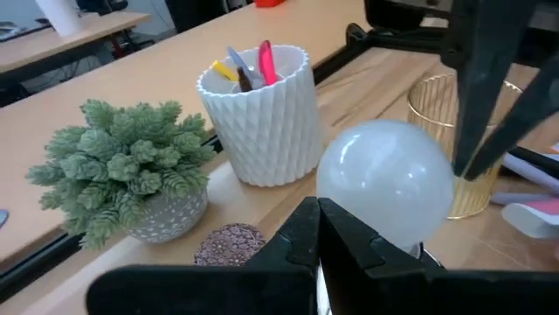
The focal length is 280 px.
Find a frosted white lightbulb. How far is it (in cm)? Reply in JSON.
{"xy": [385, 175], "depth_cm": 11.6}
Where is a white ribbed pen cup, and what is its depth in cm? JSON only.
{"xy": [265, 118], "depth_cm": 26.4}
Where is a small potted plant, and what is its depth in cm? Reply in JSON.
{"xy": [127, 179], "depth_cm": 20.8}
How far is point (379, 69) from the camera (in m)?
0.50
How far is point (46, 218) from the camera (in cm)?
36.9
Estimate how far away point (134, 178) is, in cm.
21.8
